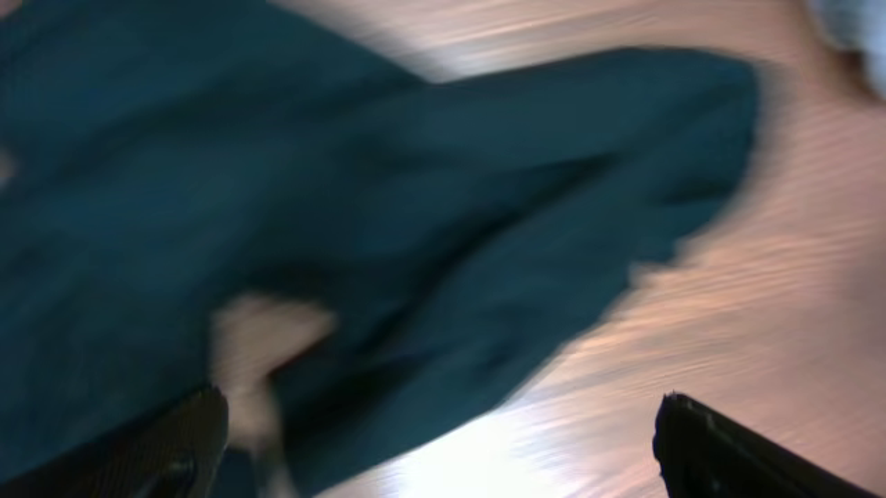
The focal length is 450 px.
Query: What is the fingertip distance to the black garment seen at (244,159)?
Result: Distance from the claw tips to the black garment seen at (244,159) is estimated at 27.3 centimeters.
